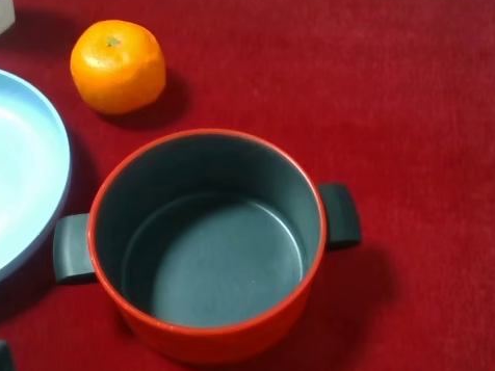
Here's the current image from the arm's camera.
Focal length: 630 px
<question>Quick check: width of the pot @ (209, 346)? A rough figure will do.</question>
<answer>149 mm</answer>
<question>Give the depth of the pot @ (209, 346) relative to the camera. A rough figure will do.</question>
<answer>366 mm</answer>
